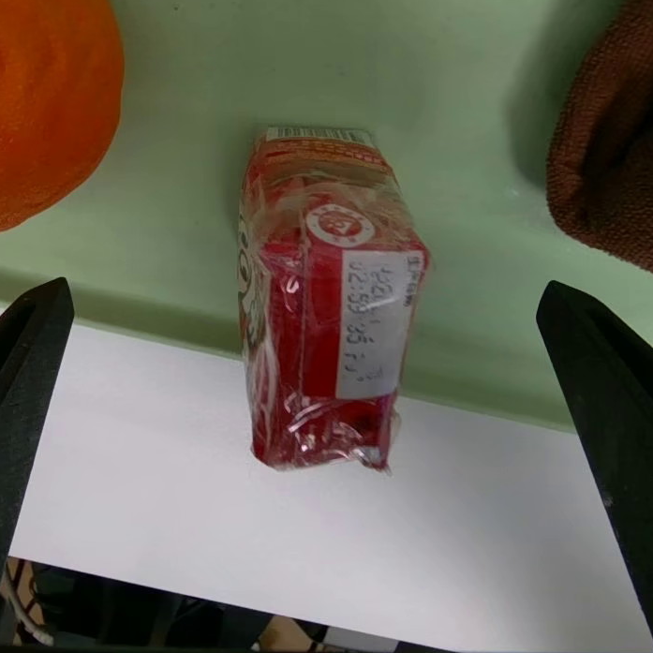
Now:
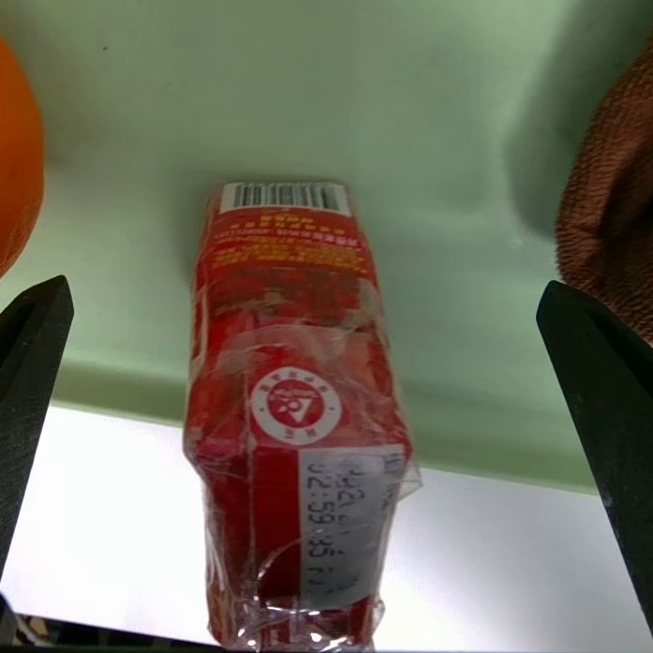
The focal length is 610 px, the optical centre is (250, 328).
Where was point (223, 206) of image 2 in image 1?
[268, 138]
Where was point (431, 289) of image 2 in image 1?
[440, 235]
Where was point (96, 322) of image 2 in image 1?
[145, 256]
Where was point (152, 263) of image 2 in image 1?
[199, 201]
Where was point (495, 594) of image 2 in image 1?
[491, 550]
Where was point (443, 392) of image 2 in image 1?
[448, 334]
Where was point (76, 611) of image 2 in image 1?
[94, 556]
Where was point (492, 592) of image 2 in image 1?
[488, 548]
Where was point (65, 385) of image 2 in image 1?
[112, 313]
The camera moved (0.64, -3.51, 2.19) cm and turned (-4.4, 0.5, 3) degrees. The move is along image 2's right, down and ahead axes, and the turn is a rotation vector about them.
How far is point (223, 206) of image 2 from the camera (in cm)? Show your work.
Same point in image 1: (268, 138)
Lens distortion: small
With the camera's turn undone = (268, 138) rotated by (4.4, -0.5, -3) degrees = (252, 85)
Disparity in y = 85 − 206 = -121 px
Pixels from centre = 85 − 328 = -243 px
Depth = (focal length × move down − pixels from centre × move ahead) ÷ disparity = (610 × (-3.51) − (-243) × 2.19) ÷ (-121) = (-2141.1 − (-532.17)) ÷ (-121) = -1608.93 ÷ (-121) = 13.3 cm
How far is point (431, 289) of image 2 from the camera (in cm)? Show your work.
Same point in image 1: (440, 235)
Lens distortion: small
With the camera's turn undone = (440, 235) rotated by (4.4, -0.5, -3) degrees = (431, 177)
Disparity in y = 177 − 289 = -112 px
Pixels from centre = 177 − 328 = -151 px
Depth = (focal length × move down − pixels from centre × move ahead) ÷ disparity = (610 × (-3.51) − (-151) × 2.19) ÷ (-112) = (-2141.1 − (-330.69)) ÷ (-112) = -1810.41 ÷ (-112) = 16.2 cm
